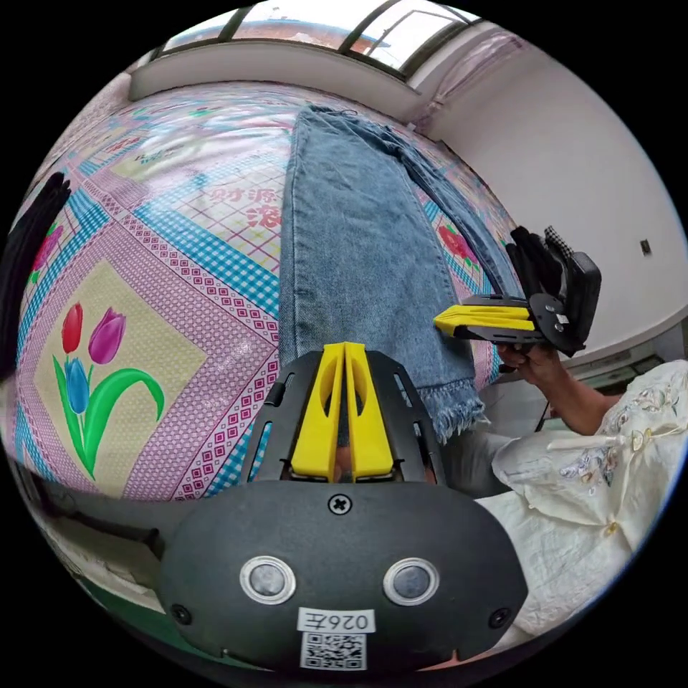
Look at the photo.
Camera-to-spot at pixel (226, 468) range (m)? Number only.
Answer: 0.114
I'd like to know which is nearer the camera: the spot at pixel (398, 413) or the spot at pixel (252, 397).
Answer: spot at pixel (398, 413)
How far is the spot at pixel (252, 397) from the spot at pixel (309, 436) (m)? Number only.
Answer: 0.085
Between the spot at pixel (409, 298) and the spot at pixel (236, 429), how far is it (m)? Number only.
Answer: 0.222
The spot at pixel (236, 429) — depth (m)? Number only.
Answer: 0.126
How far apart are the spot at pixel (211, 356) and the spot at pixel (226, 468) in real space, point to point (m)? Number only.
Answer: 0.082
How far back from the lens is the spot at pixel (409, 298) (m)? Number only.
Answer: 0.232
